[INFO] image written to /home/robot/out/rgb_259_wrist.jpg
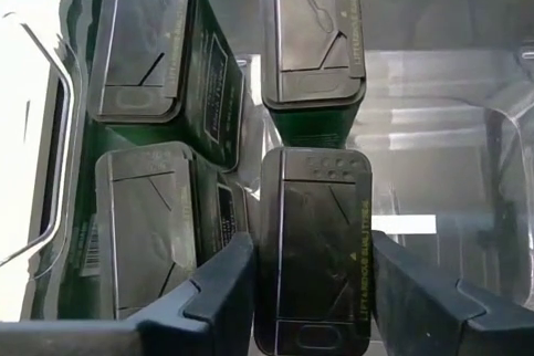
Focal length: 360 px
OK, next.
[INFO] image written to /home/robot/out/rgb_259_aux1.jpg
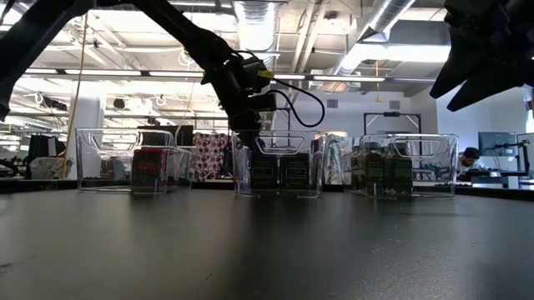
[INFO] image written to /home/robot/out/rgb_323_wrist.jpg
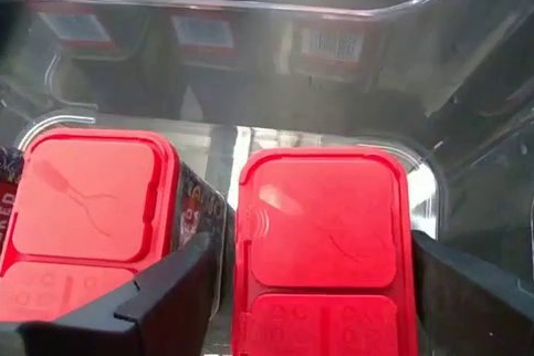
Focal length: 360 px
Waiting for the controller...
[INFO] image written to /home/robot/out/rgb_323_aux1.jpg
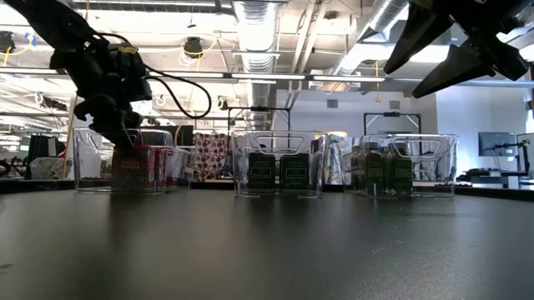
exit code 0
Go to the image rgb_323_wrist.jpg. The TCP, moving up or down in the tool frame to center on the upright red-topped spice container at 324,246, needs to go 8 millimeters up.
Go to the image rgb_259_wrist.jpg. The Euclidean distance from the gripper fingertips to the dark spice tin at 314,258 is 16 millimeters.
